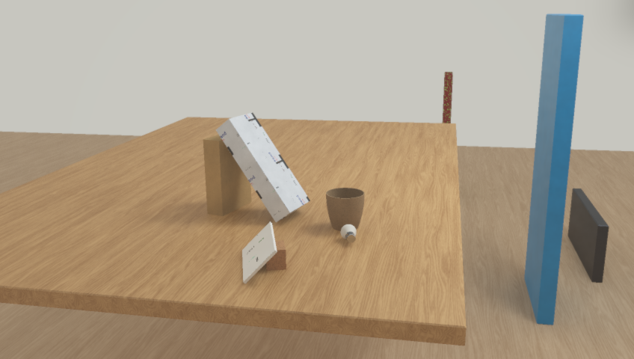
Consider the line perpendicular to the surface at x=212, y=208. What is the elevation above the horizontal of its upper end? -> around 0°
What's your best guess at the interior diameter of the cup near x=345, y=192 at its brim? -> around 73 mm
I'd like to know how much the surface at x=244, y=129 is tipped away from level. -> around 53°
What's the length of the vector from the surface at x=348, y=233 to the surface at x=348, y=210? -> around 67 mm
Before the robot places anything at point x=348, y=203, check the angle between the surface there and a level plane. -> around 87°
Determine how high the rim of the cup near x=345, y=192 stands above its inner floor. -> around 69 mm
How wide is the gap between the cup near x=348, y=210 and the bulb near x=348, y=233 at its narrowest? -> around 25 mm
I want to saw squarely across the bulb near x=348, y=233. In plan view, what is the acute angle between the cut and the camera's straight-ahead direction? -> around 84°
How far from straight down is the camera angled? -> around 75°
